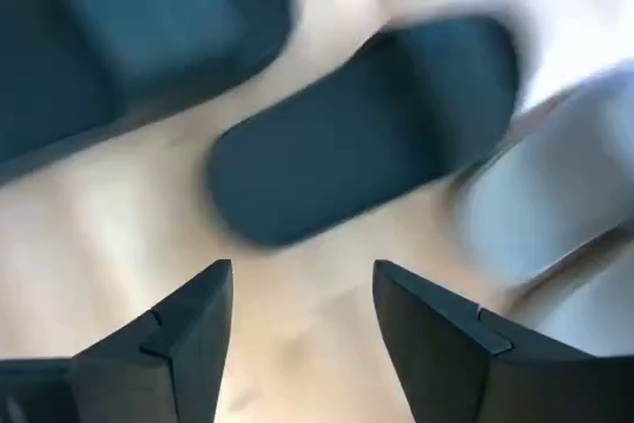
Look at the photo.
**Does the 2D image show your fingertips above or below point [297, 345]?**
Above

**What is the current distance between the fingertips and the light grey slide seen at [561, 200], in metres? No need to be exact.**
Around 0.23 metres

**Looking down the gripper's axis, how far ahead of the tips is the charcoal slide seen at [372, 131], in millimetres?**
Around 149 millimetres

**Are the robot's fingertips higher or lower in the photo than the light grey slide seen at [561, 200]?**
Lower

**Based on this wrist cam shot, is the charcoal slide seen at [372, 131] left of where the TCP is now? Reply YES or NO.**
NO

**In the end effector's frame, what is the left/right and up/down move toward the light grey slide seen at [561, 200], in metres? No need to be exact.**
Right 0.18 metres, down 0.03 metres

